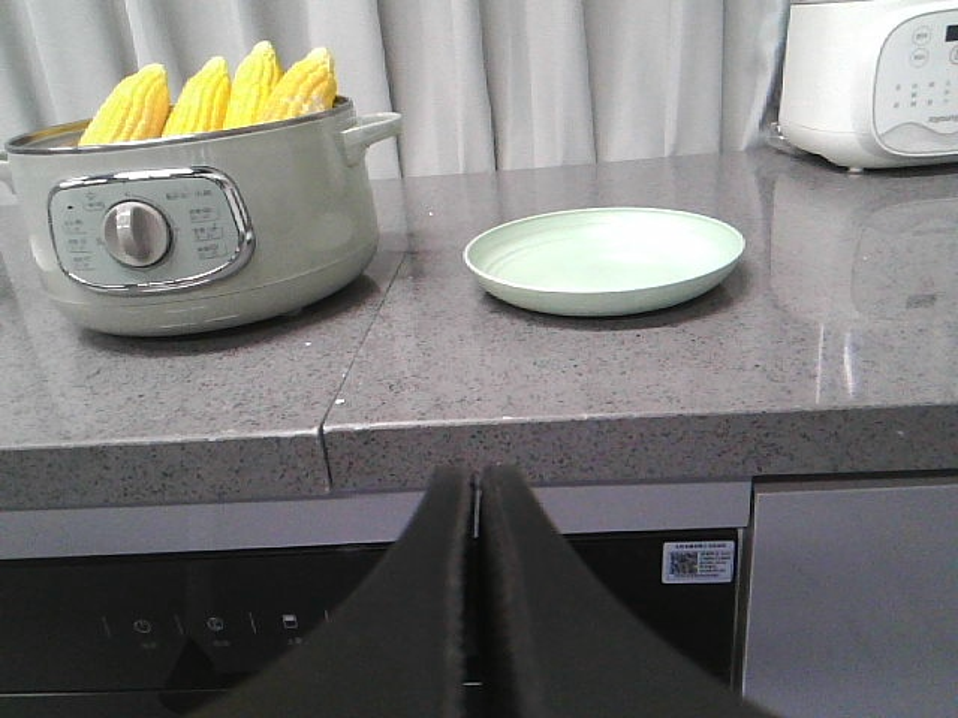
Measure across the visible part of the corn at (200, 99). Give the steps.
True span ≈ 4.2 cm
Edge pixels: (181, 91), (226, 111)
Span in the image = √((226 − 181)² + (111 − 91)²) = 49 px
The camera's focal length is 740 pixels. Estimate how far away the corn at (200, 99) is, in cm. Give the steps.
Distance from the camera = focal length × true span ÷ span in the image = 740 × 4.2 ÷ 49 = 63.4 cm
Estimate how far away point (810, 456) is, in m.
0.38
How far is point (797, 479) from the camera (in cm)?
39.6
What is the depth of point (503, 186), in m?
0.87
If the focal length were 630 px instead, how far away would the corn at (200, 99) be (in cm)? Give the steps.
Distance from the camera = focal length × true span ÷ span in the image = 630 × 4.2 ÷ 49 = 54.0 cm
